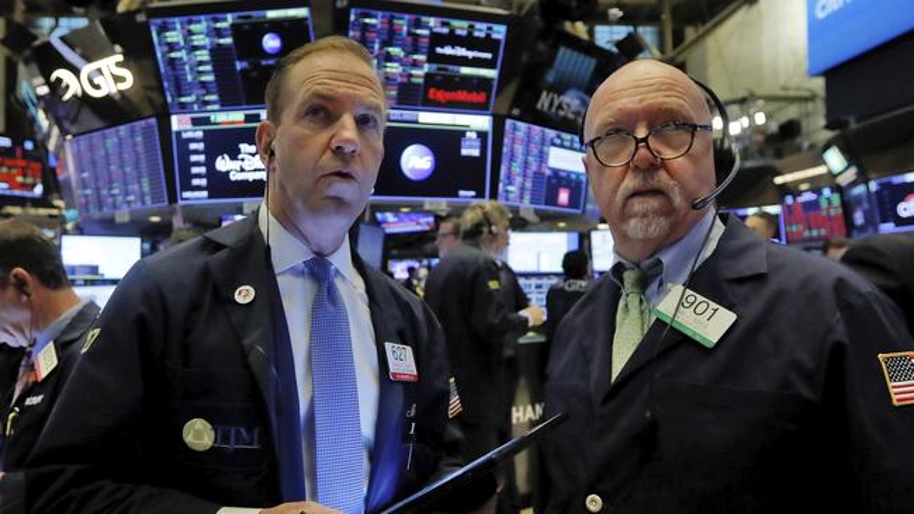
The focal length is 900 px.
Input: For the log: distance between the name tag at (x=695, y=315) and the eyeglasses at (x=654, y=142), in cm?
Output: 20.3
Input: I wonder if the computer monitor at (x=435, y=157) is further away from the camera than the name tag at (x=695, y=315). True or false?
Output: true
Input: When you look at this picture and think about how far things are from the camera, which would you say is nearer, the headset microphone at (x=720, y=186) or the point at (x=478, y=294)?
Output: headset microphone at (x=720, y=186)
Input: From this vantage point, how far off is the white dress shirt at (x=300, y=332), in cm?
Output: 98.7
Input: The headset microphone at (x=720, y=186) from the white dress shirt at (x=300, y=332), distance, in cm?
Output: 48.8
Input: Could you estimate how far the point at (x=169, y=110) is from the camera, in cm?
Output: 223.7
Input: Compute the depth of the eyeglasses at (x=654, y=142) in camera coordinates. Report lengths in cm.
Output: 100.3
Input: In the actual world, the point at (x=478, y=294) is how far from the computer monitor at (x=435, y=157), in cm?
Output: 37.1
